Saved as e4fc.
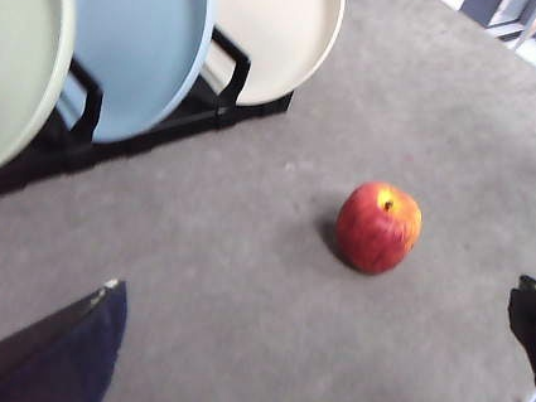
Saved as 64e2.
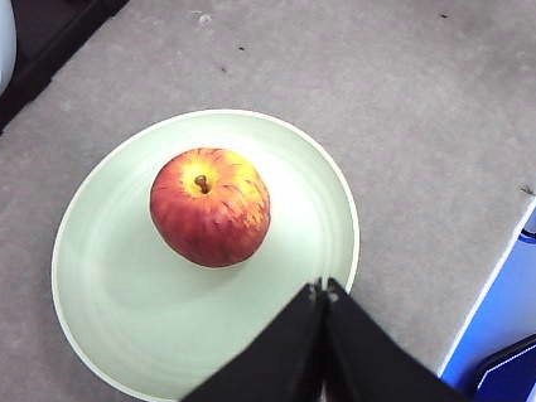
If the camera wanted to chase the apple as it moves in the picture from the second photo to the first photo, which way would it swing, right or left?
right

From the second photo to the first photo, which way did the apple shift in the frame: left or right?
right

